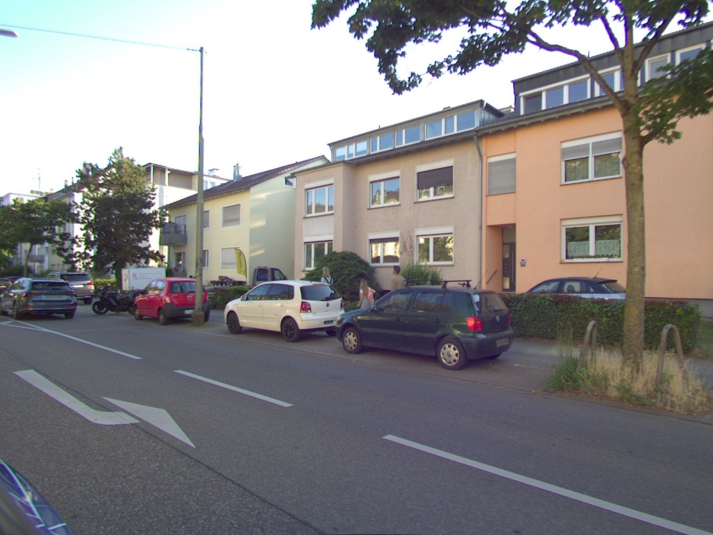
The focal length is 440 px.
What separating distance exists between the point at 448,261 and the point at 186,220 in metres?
26.6

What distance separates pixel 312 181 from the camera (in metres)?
26.0

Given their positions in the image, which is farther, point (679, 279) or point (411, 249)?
point (411, 249)

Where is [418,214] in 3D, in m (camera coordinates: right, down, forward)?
(3.10, -2.56, 21.91)

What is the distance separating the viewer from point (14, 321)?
15770mm

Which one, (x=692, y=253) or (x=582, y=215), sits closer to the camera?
(x=692, y=253)

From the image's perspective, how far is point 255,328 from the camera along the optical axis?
11.8 m

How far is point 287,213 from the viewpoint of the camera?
34.9m

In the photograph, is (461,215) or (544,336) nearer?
(544,336)

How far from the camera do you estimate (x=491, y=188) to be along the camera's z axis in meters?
19.4

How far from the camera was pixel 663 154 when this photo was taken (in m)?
14.8

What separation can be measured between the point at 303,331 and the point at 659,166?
13313 millimetres

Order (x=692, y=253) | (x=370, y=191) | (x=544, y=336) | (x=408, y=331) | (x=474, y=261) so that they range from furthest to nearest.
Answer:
(x=370, y=191)
(x=474, y=261)
(x=692, y=253)
(x=544, y=336)
(x=408, y=331)

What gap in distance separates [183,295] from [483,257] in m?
12.3

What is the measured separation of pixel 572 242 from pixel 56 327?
59.6 ft

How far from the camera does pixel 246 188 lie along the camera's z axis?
32.1 m

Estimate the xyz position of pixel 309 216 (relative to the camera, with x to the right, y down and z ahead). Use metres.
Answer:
(-2.73, -2.97, 26.41)

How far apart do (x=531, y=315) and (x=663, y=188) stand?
8.37 meters

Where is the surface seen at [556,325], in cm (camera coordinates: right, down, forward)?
(464, 130, 1014)

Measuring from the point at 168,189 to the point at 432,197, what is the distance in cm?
3364

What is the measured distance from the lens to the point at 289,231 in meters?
35.0

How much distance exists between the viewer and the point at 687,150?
14321 mm

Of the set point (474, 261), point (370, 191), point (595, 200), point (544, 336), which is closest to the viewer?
point (544, 336)
